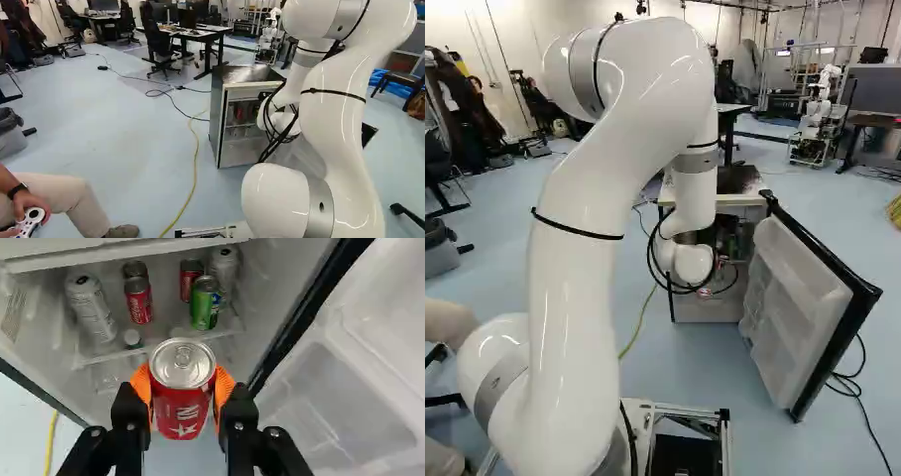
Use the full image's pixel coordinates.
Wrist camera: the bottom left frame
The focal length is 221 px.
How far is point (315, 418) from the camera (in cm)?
31.2
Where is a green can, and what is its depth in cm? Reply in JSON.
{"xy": [204, 303], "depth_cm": 45.5}
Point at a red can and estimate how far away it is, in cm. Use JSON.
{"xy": [183, 407], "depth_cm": 18.2}
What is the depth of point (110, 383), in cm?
60.4
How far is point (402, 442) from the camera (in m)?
0.217
